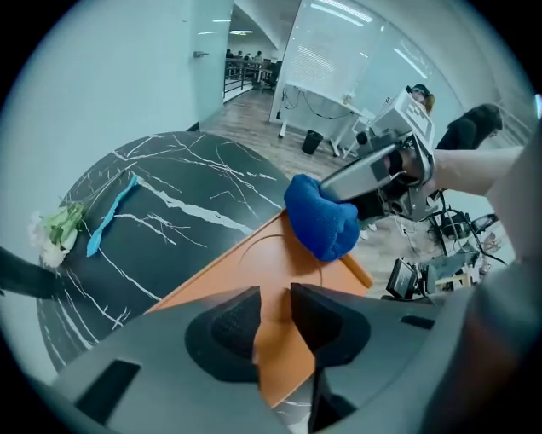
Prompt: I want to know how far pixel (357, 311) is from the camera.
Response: 4.3 centimetres

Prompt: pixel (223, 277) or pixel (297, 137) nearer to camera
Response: pixel (223, 277)

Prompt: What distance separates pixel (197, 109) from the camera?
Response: 125.3 centimetres

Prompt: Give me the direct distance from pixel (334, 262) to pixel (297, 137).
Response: 218.6 centimetres

